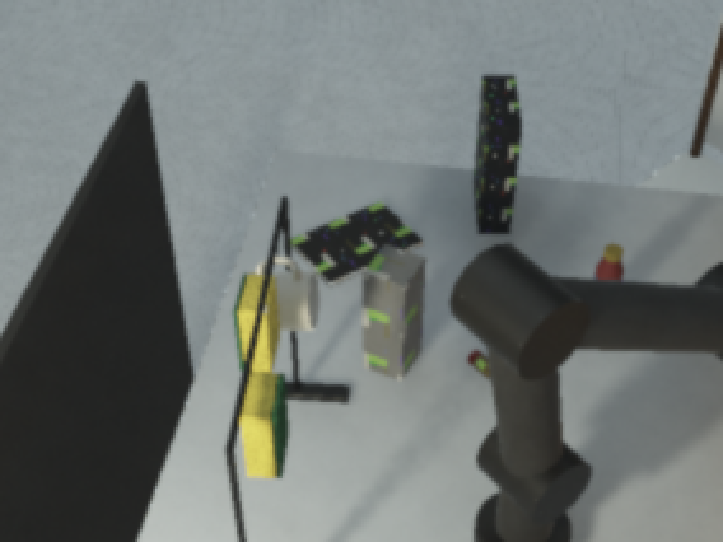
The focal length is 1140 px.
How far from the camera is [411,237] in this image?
2.001m

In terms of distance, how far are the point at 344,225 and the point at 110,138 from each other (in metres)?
0.433

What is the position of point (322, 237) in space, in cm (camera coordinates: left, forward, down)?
(6.8, 200.1, -5.7)

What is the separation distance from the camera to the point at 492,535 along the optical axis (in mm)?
1508

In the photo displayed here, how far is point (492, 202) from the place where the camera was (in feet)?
6.485

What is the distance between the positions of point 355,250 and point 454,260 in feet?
0.566

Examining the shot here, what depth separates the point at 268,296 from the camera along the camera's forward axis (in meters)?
1.399

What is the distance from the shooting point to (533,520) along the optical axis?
1.390 m

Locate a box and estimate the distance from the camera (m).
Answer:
[393, 311], 1.672 m

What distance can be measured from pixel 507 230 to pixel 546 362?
0.864m

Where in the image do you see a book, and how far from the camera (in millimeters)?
[352,243], 1991 millimeters

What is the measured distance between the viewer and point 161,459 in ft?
8.200

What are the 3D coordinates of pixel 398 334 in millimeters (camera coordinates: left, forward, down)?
(-55, 1698, 95)

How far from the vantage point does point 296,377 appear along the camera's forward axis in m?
1.715

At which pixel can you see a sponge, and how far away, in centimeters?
(248,316), 138.2 centimeters

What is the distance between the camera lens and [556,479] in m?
1.361
